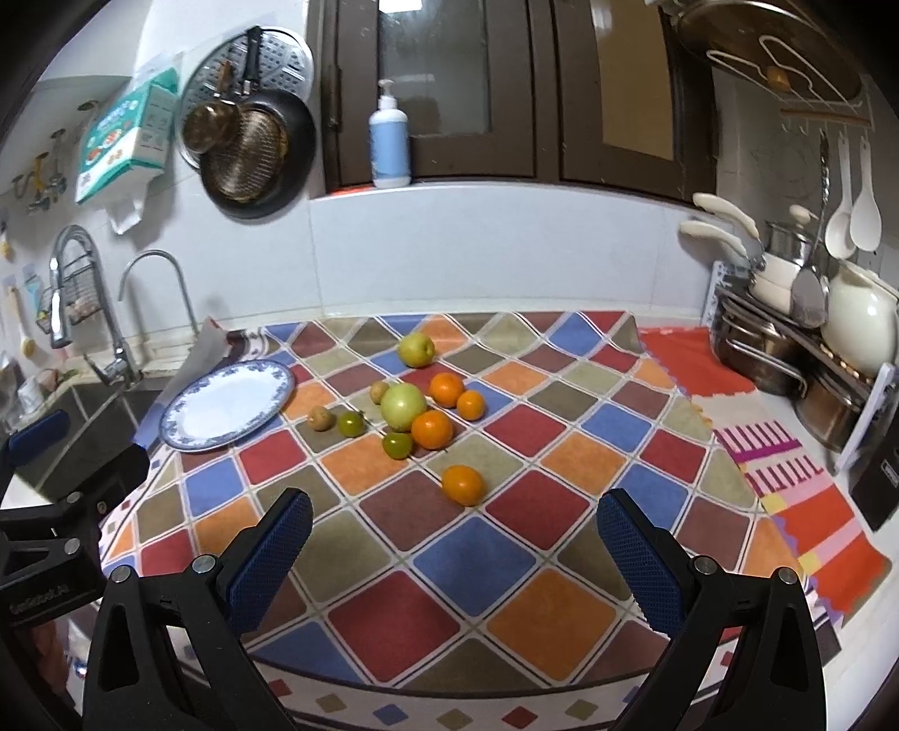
Relative to where the orange fruit at pixel [463, 486] is, is the large green apple at pixel [416, 348] closer to the lens or farther from it? Return JSON.
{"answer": "farther"}
Looking at the gripper camera image, is the orange fruit at pixel [463, 486] narrower than 0.02 m? Return JSON.
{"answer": false}
Does the large green apple at pixel [416, 348] measure under 0.021 m across? Return JSON.
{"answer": false}
Toward the large green apple at pixel [416, 348], does the orange fruit at pixel [463, 486] need to move up or down in the image? Return JSON.
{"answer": "up"}
